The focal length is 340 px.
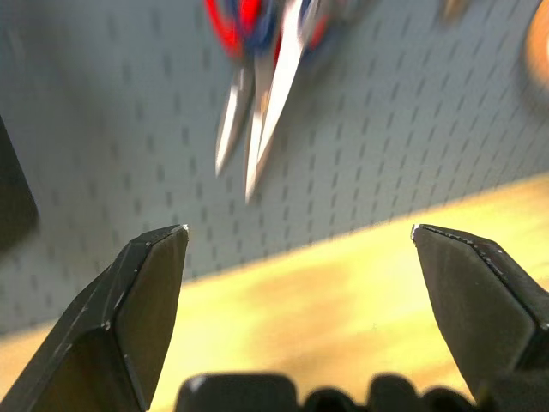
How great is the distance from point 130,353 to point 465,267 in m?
0.077

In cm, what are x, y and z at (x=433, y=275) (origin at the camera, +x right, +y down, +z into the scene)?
(4.6, 1.9, 9.7)

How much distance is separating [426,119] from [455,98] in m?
0.033

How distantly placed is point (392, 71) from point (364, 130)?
5.4cm

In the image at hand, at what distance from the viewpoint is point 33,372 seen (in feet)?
0.182

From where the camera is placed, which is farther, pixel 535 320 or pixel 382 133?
pixel 382 133

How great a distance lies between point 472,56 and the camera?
0.965 ft

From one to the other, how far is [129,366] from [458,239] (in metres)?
0.082

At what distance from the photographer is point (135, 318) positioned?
2.67 inches

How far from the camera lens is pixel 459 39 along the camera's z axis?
280 mm

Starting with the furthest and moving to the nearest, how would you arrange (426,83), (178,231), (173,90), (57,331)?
(426,83)
(173,90)
(178,231)
(57,331)

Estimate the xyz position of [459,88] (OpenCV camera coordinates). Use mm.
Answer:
(173, -112, 312)

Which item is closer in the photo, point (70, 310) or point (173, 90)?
point (70, 310)

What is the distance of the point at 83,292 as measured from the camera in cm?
6.8

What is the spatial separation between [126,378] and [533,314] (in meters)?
0.079

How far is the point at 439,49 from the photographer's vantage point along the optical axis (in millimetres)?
280

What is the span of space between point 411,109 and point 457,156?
0.336ft

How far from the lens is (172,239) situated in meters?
0.093

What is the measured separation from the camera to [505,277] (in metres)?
0.070

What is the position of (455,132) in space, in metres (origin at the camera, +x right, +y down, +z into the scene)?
(0.188, -0.079, 0.347)

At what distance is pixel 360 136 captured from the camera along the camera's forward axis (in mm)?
310

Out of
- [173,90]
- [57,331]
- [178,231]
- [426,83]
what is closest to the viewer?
[57,331]

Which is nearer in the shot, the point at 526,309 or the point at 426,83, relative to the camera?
the point at 526,309
